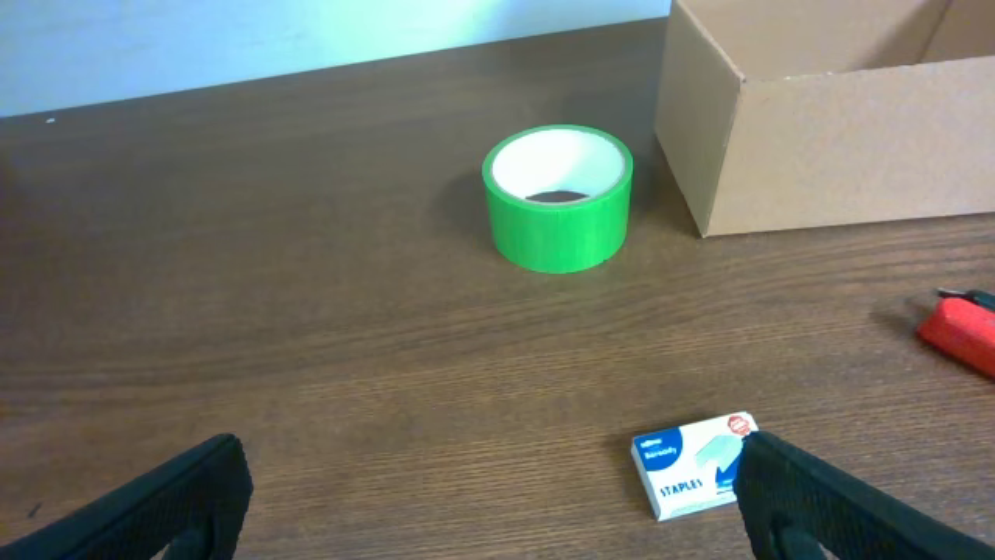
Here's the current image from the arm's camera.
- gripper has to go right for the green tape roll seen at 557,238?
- yes
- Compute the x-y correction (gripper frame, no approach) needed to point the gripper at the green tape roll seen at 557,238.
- right by 0.034 m, down by 0.033 m
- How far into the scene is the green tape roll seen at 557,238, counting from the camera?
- 0.289 m
